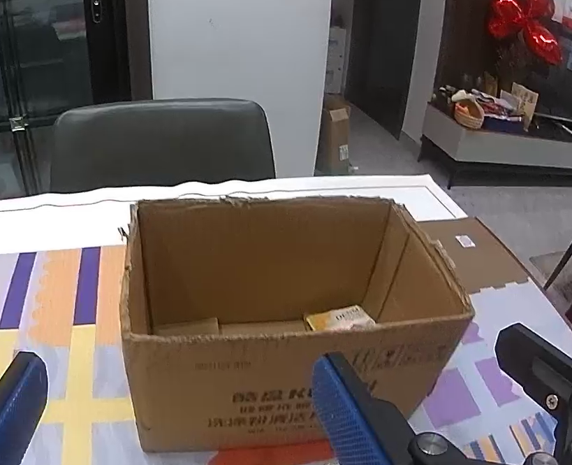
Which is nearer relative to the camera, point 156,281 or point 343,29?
point 156,281

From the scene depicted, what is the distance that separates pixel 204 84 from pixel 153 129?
737 mm

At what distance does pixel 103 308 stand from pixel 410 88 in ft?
9.13

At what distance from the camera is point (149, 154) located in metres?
0.67

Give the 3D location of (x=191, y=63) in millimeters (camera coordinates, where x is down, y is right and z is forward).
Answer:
(-546, -284, 1282)

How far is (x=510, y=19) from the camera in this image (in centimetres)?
216.1

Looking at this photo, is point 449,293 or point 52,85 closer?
point 449,293

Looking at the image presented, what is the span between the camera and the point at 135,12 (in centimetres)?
113.2

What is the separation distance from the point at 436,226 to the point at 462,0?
2.24 meters

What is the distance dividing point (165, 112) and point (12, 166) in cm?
111.7

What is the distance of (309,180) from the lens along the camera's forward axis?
28.77 inches

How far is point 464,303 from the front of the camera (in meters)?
0.29

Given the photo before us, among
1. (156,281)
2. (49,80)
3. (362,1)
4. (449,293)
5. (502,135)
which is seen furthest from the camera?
(362,1)

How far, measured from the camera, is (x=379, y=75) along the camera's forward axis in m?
3.21

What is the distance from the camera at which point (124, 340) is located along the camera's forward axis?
8.67 inches

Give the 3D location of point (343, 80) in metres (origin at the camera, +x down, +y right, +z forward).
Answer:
(-1.343, 0.560, 3.669)

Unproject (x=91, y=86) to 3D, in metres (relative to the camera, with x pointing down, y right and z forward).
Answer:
(-0.510, -0.641, 1.294)

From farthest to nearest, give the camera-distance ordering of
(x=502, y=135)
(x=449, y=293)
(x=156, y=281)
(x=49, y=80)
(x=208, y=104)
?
(x=502, y=135), (x=49, y=80), (x=208, y=104), (x=156, y=281), (x=449, y=293)

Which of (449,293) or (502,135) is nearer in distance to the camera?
(449,293)

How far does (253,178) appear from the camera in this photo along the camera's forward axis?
73.3cm

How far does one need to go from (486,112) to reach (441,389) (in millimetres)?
2254

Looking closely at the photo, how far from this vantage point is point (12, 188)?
1.45m

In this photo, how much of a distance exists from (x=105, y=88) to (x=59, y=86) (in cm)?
18.1
